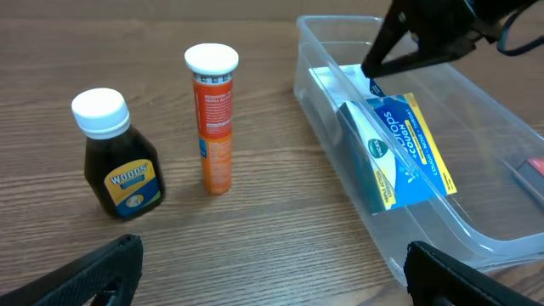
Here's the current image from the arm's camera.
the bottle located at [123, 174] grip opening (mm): 46
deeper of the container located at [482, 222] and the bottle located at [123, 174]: container
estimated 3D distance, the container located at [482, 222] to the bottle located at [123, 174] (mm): 333
